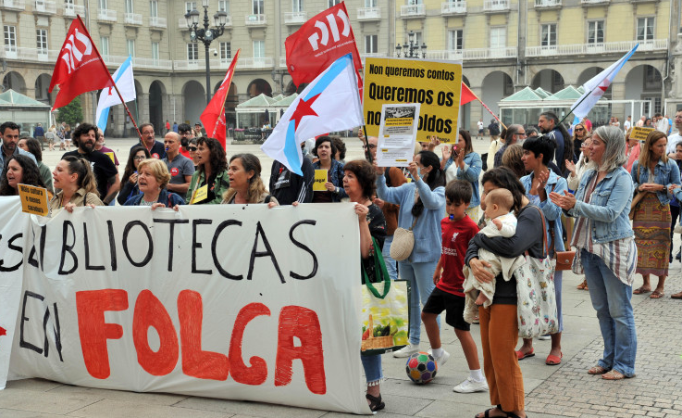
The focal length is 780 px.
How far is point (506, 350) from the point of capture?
437 centimetres

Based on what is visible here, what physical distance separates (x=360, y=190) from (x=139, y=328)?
1750 mm

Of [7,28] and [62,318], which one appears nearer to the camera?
[62,318]

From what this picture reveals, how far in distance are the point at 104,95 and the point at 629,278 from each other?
21.9ft

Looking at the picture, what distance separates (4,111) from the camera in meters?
36.5

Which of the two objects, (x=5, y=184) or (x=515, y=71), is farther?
(x=515, y=71)

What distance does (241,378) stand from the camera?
4930 millimetres

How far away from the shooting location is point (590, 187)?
545cm

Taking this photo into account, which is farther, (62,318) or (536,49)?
(536,49)

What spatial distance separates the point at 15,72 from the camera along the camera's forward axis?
5206 cm

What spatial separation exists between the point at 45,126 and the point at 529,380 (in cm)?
3835

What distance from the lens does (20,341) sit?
5.59 metres

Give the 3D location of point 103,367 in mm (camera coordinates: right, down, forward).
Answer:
(-1616, 1075, 5326)

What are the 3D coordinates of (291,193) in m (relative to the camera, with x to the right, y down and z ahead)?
(-0.45, -0.14, 7.04)

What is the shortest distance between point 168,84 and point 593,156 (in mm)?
57183

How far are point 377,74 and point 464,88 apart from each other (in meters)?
3.57

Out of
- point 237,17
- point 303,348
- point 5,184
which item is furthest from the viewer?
point 237,17

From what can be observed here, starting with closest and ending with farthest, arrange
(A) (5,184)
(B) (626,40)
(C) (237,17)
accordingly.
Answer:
(A) (5,184)
(B) (626,40)
(C) (237,17)

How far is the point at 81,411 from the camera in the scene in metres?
4.86

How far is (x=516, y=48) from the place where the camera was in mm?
50708

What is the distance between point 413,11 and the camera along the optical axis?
53.0 metres

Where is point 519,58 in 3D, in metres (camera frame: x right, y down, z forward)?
(11.49, -9.65, 50.55)

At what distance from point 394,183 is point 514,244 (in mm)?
2523
